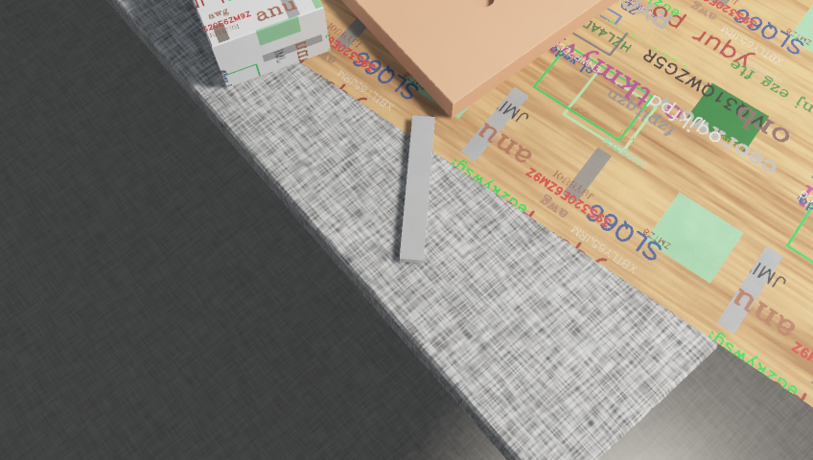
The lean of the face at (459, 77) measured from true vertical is 90 degrees.
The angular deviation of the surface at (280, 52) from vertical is 0 degrees.
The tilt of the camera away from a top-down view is 22 degrees.
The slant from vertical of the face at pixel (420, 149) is 90 degrees.
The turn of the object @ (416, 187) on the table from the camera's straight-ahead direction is 6 degrees.
